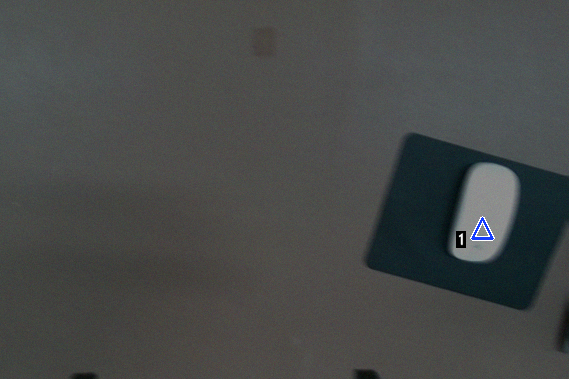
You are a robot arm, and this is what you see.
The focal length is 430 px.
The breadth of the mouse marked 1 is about 0.059 m.
